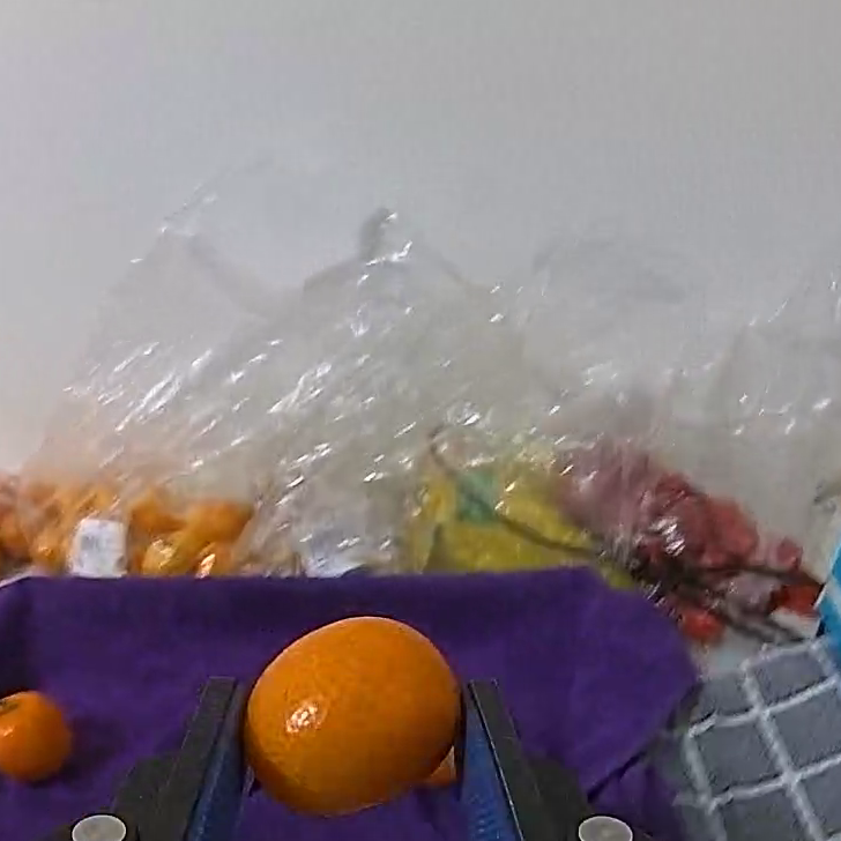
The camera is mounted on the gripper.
Input: Would you mind estimating how wide the orange seen at (354, 709) is? No need to be exact. Don't use digits.
Output: Thirty-five millimetres
Input: How far away does the orange seen at (354, 709) sit from the point where this was shot? No need to be exact. Don't use digits.
Output: One hundred two millimetres
